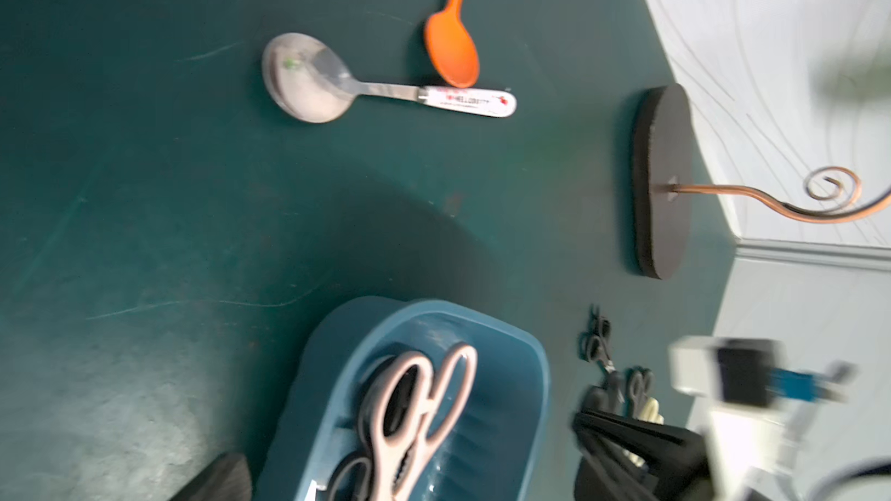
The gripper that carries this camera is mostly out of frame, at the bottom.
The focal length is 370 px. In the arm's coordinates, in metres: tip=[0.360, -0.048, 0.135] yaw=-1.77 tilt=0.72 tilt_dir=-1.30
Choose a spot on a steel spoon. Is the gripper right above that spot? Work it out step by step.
Steel spoon: pixel (307, 78)
Going straight down, the gripper lands at: (269, 343)
Gap right in the image ≈ 0.020 m
Gap up in the image ≈ 0.119 m
Image right, in the arm's axes = (cos(yaw), sin(yaw)) = (cos(-1.77), sin(-1.77)) = (-0.198, -0.980)
Image up, in the arm's axes = (-sin(yaw), cos(yaw)) = (0.980, -0.198)
Move = gap right × image right + gap up × image up = 0.020 × (-0.198, -0.980) + 0.119 × (0.980, -0.198) = (0.113, -0.043) m
New position = tip + move = (0.360, -0.048) + (0.113, -0.043) = (0.473, -0.091) m
Length of the move = √(0.113² + (-0.043)²) = 0.121 m
Lined up (within 0.02 m)? 0.121 ≥ 0.02, so no
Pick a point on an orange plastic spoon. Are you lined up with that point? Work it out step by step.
Orange plastic spoon: pixel (450, 48)
Going straight down, the gripper lands at: (269, 343)
Gap right in the image ≈ 0.113 m
Gap up in the image ≈ 0.153 m
Image right, in the arm's axes = (cos(yaw), sin(yaw)) = (cos(-1.77), sin(-1.77)) = (-0.198, -0.980)
Image up, in the arm's axes = (-sin(yaw), cos(yaw)) = (0.980, -0.198)
Move = gap right × image right + gap up × image up = 0.113 × (-0.198, -0.980) + 0.153 × (0.980, -0.198) = (0.128, -0.141) m
New position = tip + move = (0.360, -0.048) + (0.128, -0.141) = (0.488, -0.189) m
Length of the move = √(0.128² + (-0.141)²) = 0.190 m
Lined up (within 0.02 m)? 0.190 ≥ 0.02, so no
